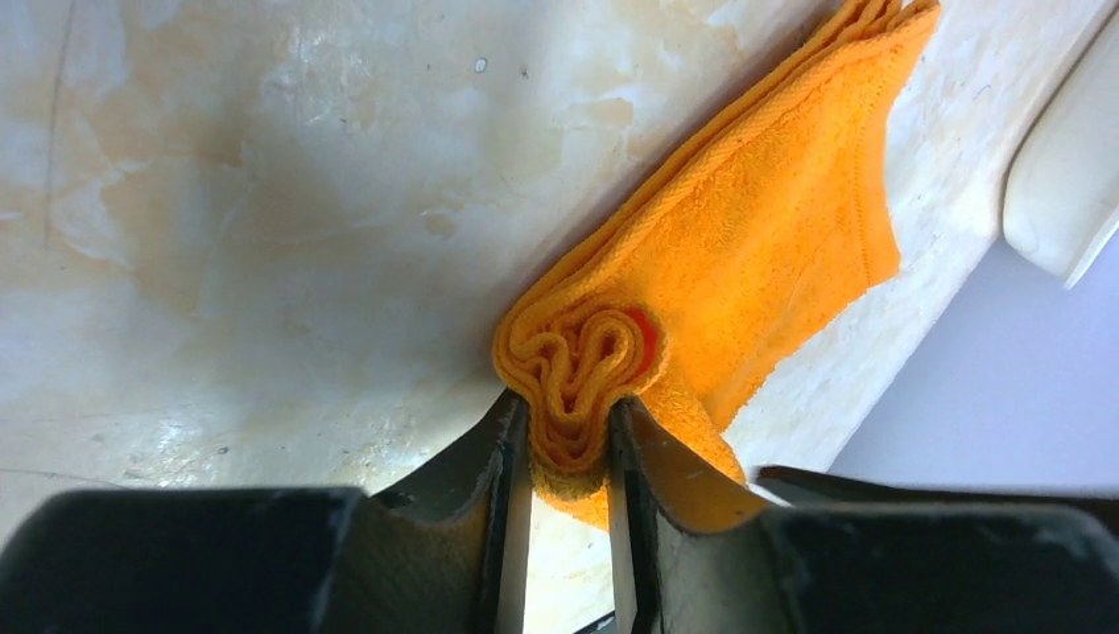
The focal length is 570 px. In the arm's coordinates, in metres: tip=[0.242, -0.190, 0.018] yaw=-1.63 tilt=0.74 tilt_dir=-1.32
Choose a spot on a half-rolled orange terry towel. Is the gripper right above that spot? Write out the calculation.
Half-rolled orange terry towel: at (743, 245)
Spot straight below the gripper: (542, 369)
Offset right in the image ≈ 0.061 m
Offset up in the image ≈ 0.024 m
Image right, in the arm's axes = (cos(yaw), sin(yaw)) = (cos(-1.63), sin(-1.63)) = (-0.059, -0.998)
Image up, in the arm's axes = (-sin(yaw), cos(yaw)) = (0.998, -0.059)
Move = offset right × image right + offset up × image up = 0.061 × (-0.059, -0.998) + 0.024 × (0.998, -0.059) = (0.020, -0.062) m
Goal = tip + move = (0.242, -0.190) + (0.020, -0.062) = (0.262, -0.252) m
Distance to move = √(0.020² + (-0.062)²) = 0.065 m
Lined up (within 0.02 m)? 0.065 ≥ 0.02, so no
